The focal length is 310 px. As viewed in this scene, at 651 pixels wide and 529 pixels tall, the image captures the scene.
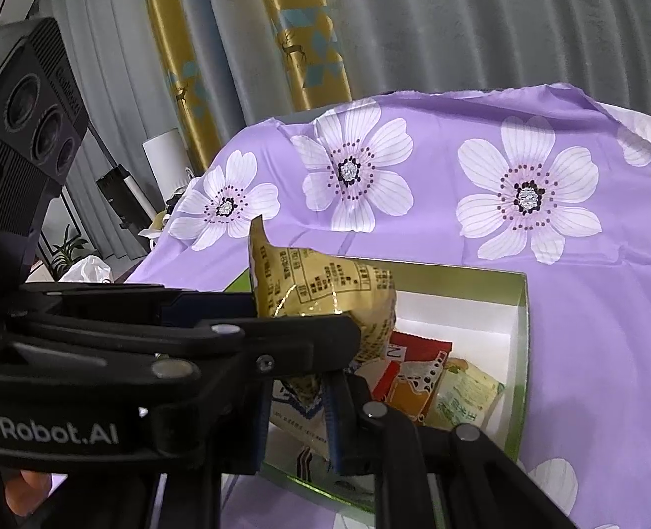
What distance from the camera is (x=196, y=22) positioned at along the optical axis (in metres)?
0.747

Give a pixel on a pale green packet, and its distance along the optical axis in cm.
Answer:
(467,391), 18.4 cm

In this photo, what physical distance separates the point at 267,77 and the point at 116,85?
34.23 inches

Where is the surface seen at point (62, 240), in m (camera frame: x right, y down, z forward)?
(-1.953, -0.198, 1.649)

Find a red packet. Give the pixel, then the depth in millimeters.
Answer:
(417, 361), 191 millimeters

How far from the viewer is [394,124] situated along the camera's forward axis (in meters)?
0.447

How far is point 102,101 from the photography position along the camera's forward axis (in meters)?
1.110

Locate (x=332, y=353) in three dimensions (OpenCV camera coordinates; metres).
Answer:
(0.002, 0.026, 0.089)

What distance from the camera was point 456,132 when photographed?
1.320 ft

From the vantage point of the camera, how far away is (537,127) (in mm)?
337

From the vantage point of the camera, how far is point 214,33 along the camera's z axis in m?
0.786

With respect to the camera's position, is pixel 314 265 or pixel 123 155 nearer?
pixel 314 265

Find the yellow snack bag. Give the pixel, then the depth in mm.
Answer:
(323, 292), 106 mm

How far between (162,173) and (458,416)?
1.194 meters

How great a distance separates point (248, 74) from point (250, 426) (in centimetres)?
107.5

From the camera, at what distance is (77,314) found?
8.5cm

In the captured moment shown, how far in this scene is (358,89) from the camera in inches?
33.02

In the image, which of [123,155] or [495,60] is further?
[123,155]

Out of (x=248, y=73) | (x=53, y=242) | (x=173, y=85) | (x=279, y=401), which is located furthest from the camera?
(x=53, y=242)

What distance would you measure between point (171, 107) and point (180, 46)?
0.291 metres
